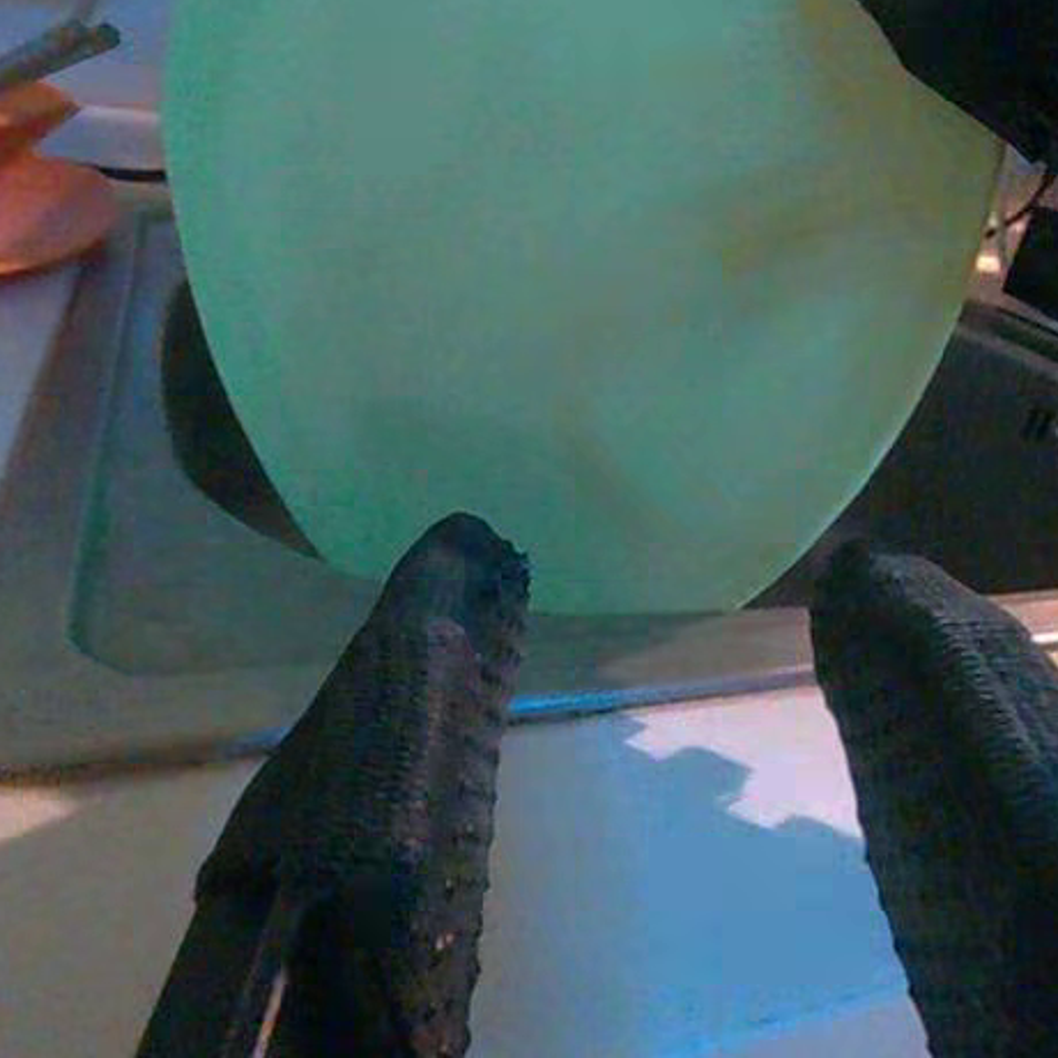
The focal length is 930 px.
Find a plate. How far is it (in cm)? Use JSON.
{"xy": [576, 277], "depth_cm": 17.5}
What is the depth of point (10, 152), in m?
0.34
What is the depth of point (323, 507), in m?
0.20
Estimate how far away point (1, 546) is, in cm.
20.3
